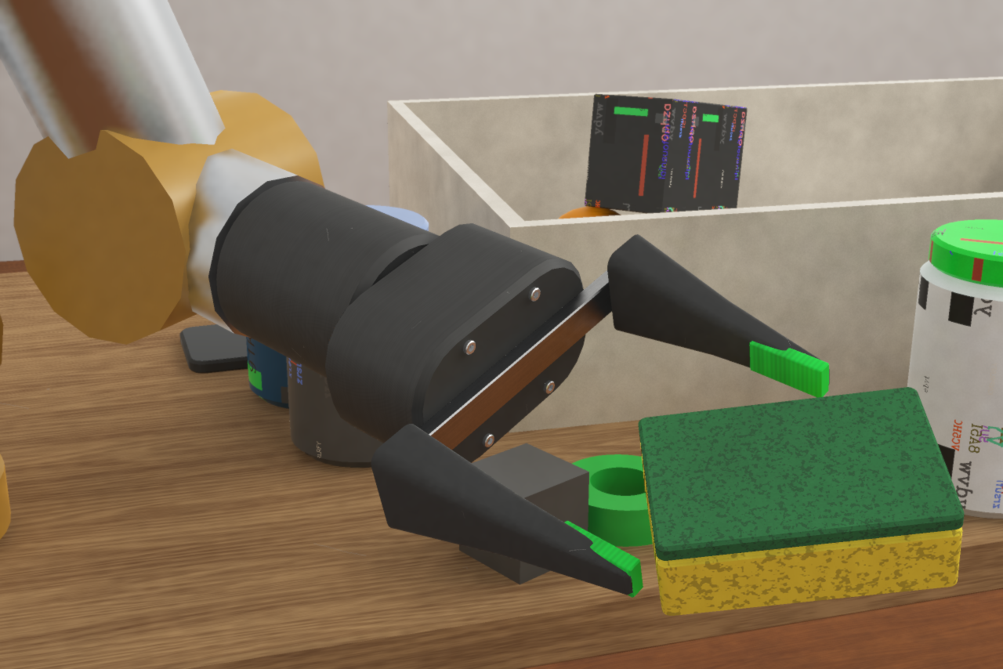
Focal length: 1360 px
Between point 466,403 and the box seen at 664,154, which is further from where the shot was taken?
box seen at 664,154

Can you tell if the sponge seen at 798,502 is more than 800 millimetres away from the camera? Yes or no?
no

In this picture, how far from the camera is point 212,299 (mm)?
538

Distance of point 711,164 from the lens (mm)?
964

